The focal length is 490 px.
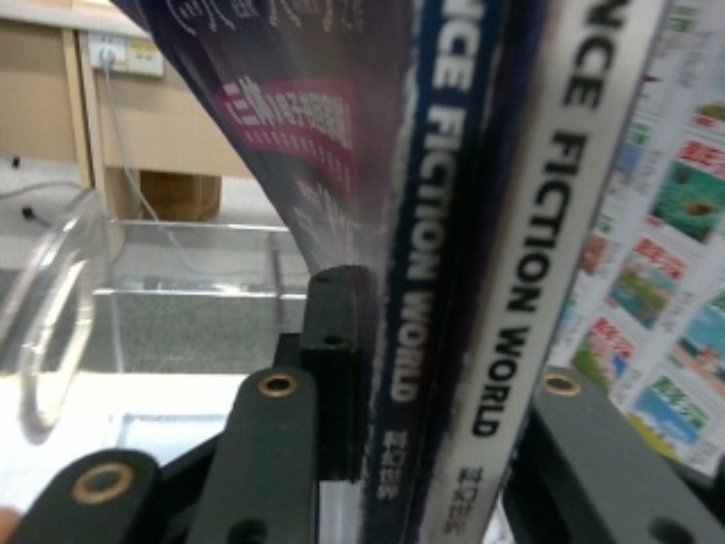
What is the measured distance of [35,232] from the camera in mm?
1581

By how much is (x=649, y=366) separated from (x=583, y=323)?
0.033 meters

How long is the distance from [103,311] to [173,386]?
0.072 meters

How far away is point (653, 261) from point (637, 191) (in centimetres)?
2.6

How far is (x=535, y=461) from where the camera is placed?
0.066 m

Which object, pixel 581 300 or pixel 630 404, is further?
pixel 581 300

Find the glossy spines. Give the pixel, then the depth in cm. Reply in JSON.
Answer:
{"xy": [470, 341], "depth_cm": 5.3}

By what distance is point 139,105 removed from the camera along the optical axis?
4.163 ft

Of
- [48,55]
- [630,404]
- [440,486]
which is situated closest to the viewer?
[440,486]

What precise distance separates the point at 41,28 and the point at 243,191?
1063 millimetres

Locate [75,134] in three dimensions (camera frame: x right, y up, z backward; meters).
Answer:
(-0.759, 0.363, -1.272)

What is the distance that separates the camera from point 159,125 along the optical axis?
4.295ft

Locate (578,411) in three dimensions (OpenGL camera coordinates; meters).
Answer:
(0.029, -0.019, -0.067)

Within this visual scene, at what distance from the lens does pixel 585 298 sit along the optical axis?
20.6 cm

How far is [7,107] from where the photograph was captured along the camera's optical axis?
3.974ft

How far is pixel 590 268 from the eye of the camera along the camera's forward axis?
203 mm

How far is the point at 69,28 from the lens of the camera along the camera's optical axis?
1.132 metres

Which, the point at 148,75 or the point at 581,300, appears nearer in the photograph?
the point at 581,300
